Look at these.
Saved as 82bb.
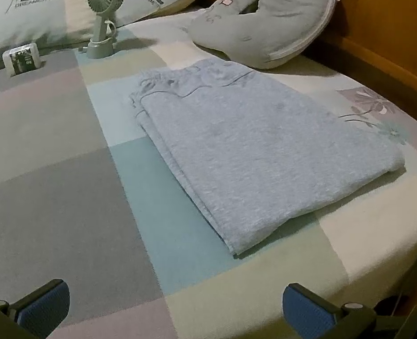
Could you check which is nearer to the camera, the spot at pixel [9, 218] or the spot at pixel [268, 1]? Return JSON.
{"result": "spot at pixel [9, 218]"}
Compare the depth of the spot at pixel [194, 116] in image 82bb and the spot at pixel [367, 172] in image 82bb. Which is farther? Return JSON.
{"result": "spot at pixel [194, 116] in image 82bb"}
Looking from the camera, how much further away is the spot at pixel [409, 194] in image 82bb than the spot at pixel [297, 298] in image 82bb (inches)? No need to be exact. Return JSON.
{"result_in": 9}
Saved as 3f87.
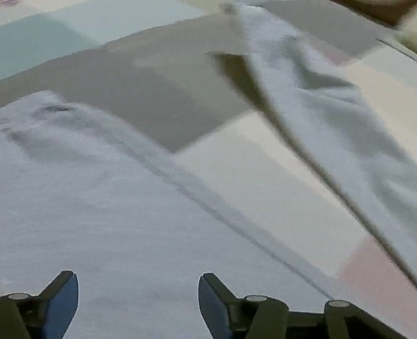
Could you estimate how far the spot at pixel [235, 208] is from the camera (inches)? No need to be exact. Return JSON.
{"result_in": 12}
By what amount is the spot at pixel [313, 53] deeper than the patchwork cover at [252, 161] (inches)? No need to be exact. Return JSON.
{"result_in": 4}
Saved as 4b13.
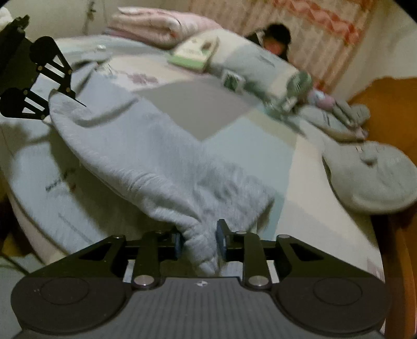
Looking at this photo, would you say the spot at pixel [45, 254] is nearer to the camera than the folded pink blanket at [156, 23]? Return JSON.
{"result": true}
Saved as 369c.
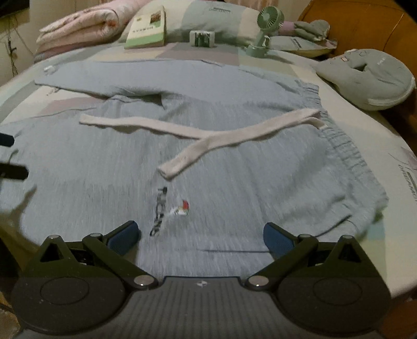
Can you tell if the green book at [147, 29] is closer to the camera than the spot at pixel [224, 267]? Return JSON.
{"result": false}
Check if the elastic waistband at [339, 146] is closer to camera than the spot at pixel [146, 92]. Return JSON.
{"result": true}
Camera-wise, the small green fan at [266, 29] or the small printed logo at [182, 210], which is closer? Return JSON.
{"result": "small printed logo"}
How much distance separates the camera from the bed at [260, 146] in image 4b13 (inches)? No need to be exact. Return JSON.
{"result_in": 17}
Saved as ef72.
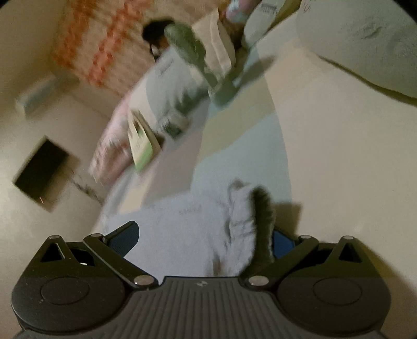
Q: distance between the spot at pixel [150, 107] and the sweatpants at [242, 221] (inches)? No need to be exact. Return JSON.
{"result_in": 26}
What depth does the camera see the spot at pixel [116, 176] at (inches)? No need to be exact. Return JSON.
{"result_in": 55}
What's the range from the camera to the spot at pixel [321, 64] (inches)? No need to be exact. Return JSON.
{"result_in": 7}
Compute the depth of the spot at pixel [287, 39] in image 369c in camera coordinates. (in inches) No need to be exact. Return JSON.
{"result_in": 28}
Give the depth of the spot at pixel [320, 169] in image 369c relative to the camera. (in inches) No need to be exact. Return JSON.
{"result_in": 7}
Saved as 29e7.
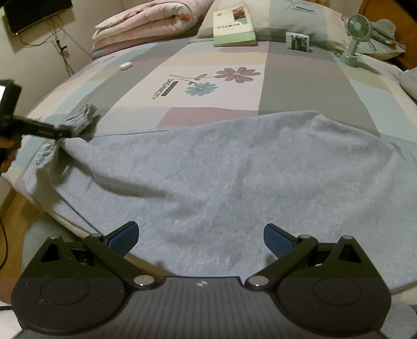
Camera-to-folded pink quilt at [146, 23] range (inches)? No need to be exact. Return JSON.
{"result_in": 32}
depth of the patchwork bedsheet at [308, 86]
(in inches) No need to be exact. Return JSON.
{"result_in": 14}
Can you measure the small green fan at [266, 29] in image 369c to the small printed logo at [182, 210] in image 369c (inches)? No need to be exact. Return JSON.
{"result_in": 26}
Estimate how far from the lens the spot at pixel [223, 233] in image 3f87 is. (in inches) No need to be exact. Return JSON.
{"result_in": 11}
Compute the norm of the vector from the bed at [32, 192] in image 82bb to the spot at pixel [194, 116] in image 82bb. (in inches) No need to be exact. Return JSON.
{"result_in": 9}
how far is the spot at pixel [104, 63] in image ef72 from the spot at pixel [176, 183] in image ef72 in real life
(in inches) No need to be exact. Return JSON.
{"result_in": 105}
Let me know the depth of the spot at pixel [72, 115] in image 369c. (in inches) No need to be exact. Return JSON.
{"result_in": 10}
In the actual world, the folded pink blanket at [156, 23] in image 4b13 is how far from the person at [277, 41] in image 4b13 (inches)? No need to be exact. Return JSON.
{"result_in": 31}
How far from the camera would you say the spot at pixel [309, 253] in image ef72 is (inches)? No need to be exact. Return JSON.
{"result_in": 3}
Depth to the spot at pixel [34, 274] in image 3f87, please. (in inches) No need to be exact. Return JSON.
{"result_in": 9}
